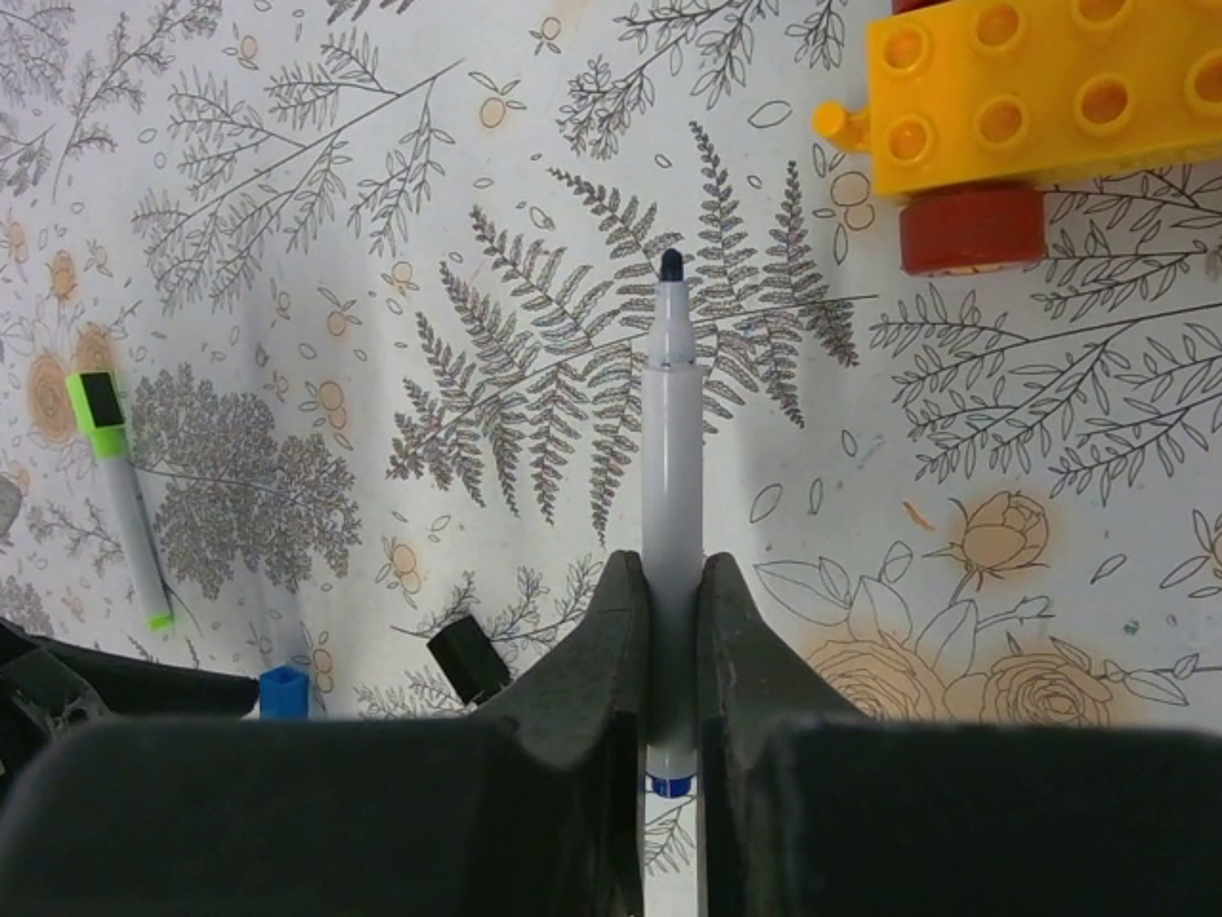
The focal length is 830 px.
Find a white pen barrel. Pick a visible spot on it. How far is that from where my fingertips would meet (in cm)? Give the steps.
Where the fingertips would meet: pixel (675, 569), depth ≈ 14.9 cm
White pen barrel: pixel (117, 469), depth ≈ 32.9 cm
Forward = object depth − fingertip depth = 32.9 − 14.9 = 18.0 cm
Right of the fingertips ≈ -22.6 cm
Down from the fingertips ≈ -1.8 cm
Straight-line distance = √(forward² + right² + down²) = √(18.0² + (-22.6)² + (-1.8)²) = 28.9 cm
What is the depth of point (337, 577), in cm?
28.5
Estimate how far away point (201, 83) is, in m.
0.28
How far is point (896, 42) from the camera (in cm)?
15.0
